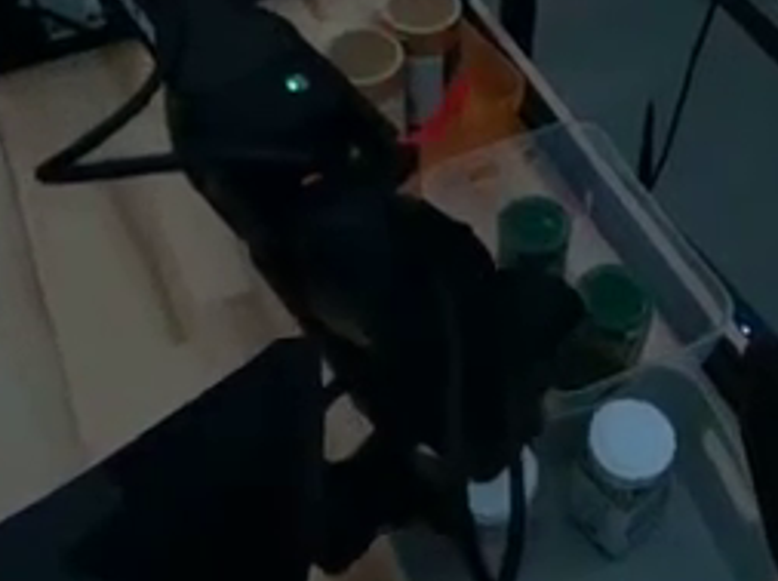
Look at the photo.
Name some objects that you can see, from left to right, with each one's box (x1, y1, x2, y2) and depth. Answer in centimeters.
clear plastic bin: [421, 123, 735, 363], 75.5 cm
white bottle: [569, 400, 677, 559], 52.1 cm

